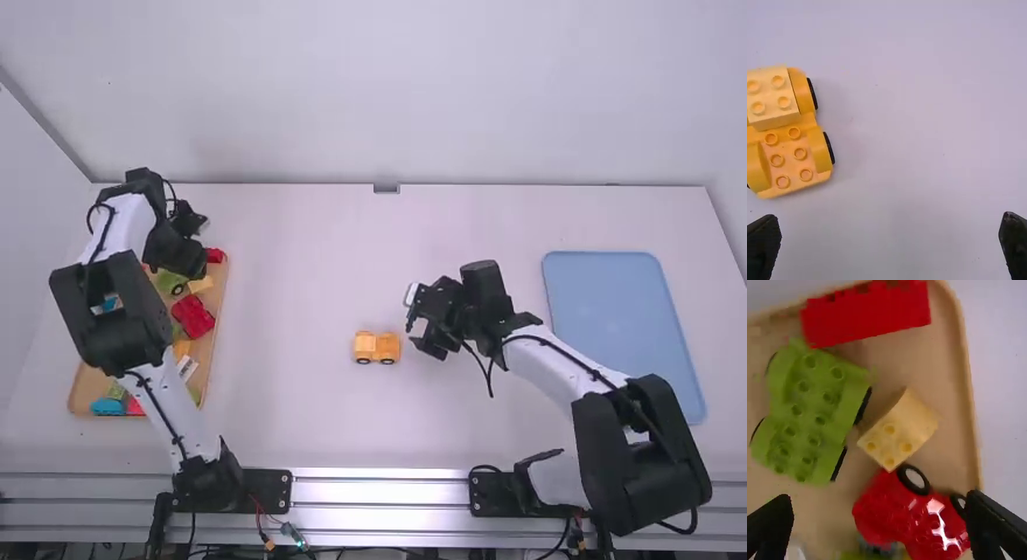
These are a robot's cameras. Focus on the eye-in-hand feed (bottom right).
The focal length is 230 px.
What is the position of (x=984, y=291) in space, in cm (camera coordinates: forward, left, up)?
(13.1, -5.5, 7.3)

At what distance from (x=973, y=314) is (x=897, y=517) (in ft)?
0.456

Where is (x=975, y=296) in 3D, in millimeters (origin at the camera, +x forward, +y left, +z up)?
(132, -51, 71)

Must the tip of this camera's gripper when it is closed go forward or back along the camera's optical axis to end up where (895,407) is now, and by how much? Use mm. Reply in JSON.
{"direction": "forward", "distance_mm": 45}

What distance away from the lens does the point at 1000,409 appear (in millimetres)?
157

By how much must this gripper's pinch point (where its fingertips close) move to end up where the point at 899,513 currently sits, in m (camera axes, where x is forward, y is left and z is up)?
(0.061, -0.012, -0.029)

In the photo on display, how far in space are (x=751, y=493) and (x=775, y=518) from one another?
0.146m

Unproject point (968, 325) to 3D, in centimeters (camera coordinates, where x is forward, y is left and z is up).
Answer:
(13.8, -4.9, 5.7)

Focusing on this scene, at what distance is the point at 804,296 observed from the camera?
5.35 inches

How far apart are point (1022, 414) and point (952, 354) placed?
0.065 metres

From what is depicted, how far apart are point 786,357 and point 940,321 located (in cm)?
9.1

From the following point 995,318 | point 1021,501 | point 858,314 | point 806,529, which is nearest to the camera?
point 858,314

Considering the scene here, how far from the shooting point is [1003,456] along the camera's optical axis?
0.171 meters

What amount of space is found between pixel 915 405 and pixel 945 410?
0.026 m

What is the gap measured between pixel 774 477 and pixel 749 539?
0.451 ft

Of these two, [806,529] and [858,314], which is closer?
[858,314]

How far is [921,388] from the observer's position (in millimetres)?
152

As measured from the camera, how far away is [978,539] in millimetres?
84

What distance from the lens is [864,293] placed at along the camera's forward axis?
0.105 meters

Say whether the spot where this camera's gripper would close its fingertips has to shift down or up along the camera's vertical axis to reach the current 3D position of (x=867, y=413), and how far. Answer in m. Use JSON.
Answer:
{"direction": "up", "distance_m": 0.040}

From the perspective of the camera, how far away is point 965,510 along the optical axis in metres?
0.096

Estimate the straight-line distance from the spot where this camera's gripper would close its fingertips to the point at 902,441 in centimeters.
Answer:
5.7

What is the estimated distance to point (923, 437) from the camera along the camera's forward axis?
14.5 centimetres

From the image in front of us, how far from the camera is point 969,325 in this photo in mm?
138

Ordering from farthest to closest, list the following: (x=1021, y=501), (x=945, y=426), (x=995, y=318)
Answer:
(x=1021, y=501), (x=945, y=426), (x=995, y=318)

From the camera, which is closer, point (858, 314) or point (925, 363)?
point (858, 314)
